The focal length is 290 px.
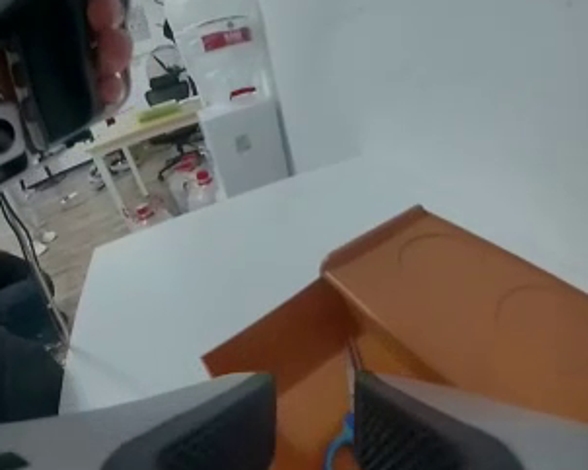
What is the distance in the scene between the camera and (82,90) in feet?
0.361

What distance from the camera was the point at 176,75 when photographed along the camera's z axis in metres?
3.350

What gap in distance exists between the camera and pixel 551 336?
0.158m

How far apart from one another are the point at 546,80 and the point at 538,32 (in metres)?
0.054

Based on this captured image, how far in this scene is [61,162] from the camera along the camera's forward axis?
4502 mm

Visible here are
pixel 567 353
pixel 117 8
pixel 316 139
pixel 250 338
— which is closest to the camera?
pixel 117 8

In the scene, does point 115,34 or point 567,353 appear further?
point 567,353

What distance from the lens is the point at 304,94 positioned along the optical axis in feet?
2.676

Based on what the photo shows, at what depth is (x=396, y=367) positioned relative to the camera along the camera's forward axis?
0.744 ft

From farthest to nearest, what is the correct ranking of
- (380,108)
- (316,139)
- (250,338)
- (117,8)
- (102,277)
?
(316,139), (380,108), (102,277), (250,338), (117,8)

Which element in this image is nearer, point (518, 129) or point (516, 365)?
point (516, 365)

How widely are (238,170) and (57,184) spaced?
5.036m

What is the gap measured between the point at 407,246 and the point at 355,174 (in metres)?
0.320

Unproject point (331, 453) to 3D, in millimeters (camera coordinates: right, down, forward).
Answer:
(26, 158, 183)

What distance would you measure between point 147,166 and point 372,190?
150.84 inches

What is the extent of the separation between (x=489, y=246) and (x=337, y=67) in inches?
21.33

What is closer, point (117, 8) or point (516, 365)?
point (117, 8)

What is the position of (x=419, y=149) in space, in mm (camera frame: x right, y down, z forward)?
(214, -147, 466)

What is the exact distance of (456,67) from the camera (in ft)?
1.105

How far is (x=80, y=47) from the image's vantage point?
0.328 feet

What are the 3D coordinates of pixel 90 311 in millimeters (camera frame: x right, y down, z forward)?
(-285, 106, 363)

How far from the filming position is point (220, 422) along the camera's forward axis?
0.076 metres

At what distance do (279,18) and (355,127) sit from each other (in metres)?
0.477
